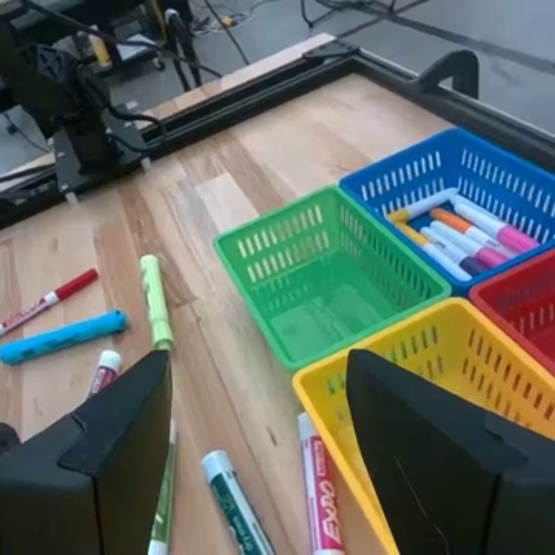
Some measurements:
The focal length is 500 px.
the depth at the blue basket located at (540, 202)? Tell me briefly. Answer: That's 35.1 centimeters.
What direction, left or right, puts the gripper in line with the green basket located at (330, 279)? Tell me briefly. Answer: That's right.
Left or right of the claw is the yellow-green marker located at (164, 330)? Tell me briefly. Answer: From what I can see, left.
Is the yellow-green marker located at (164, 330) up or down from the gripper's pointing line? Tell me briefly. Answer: Move down.
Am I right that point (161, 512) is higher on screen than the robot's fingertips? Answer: No.
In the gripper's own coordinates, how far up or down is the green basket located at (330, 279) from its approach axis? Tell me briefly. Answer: The gripper should go 8.8 centimeters down.
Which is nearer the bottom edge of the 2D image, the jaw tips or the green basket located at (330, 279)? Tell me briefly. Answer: The jaw tips are nearer the bottom of the 2D image than the green basket located at (330, 279).
